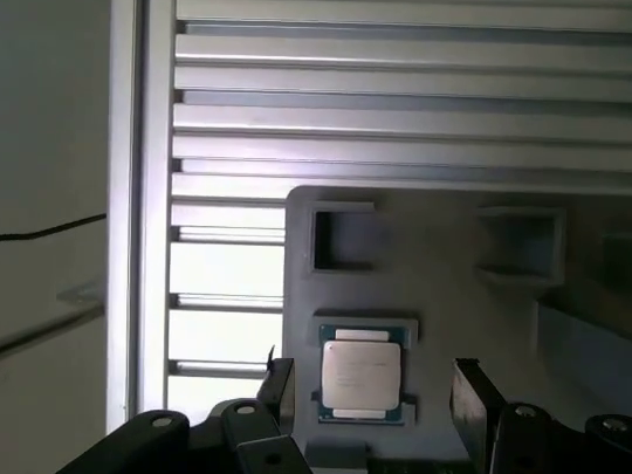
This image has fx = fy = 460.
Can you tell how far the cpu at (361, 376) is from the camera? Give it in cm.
25 centimetres

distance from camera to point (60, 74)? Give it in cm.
113 centimetres

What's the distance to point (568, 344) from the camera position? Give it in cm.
22 centimetres

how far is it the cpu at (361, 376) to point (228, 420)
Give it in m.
0.15 metres

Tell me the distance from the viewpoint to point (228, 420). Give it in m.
0.10 metres

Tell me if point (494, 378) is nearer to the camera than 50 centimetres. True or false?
true

